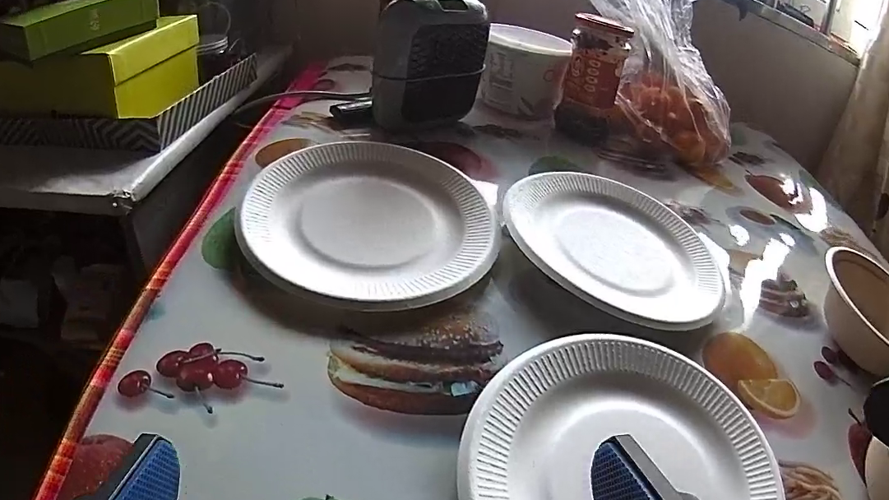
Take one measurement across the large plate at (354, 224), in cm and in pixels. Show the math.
Real size ≈ 17.3 cm
Edges: (242, 203), (497, 248)
Size in the image = √((497 - 242)² + (248 - 203)²) = 259 px
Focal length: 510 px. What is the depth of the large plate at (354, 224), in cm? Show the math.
Depth = focal length × real size / size in the image = 510 × 17.3 / 259 = 34.1 cm
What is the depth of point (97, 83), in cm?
40.2
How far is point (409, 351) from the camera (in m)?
0.268
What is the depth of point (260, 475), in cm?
20.9
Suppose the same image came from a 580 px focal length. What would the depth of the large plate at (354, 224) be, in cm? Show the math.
Depth = focal length × real size / size in the image = 580 × 17.3 / 259 = 38.7 cm
